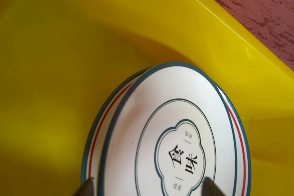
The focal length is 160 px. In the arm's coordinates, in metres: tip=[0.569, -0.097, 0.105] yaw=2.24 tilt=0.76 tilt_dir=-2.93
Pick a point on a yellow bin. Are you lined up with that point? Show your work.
Yellow bin: at (40, 58)
Spot straight below the gripper: (127, 172)
Error right in the picture ~ -0.078 m
Error up in the picture ~ 0.097 m
Picture right, in the arm's axes = (cos(yaw), sin(yaw)) = (cos(2.24), sin(2.24)) = (-0.620, 0.784)
Picture up, in the arm's axes = (-sin(yaw), cos(yaw)) = (-0.784, -0.620)
Move = error right * picture right + error up * picture up = -0.078 * (-0.620, 0.784) + 0.097 * (-0.784, -0.620) = (-0.028, -0.121) m
New position = tip + move = (0.569, -0.097) + (-0.028, -0.121) = (0.541, -0.218) m
Distance to move = sqrt((-0.028)**2 + (-0.121)**2) = 0.124 m
Lined up (within 0.02 m)? 0.124 >= 0.02, so no
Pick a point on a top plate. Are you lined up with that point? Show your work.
Top plate: at (131, 142)
Spot straight below the gripper: (127, 172)
Error right in the picture ~ 0.002 m
Error up in the picture ~ 0.022 m
Picture right, in the arm's axes = (cos(yaw), sin(yaw)) = (cos(2.24), sin(2.24)) = (-0.620, 0.784)
Picture up, in the arm's axes = (-sin(yaw), cos(yaw)) = (-0.784, -0.620)
Move = error right * picture right + error up * picture up = 0.002 * (-0.620, 0.784) + 0.022 * (-0.784, -0.620) = (-0.018, -0.012) m
New position = tip + move = (0.569, -0.097) + (-0.018, -0.012) = (0.551, -0.109) m
Distance to move = sqrt((-0.018)**2 + (-0.012)**2) = 0.022 m
Lined up (within 0.02 m)? 0.022 >= 0.02, so no
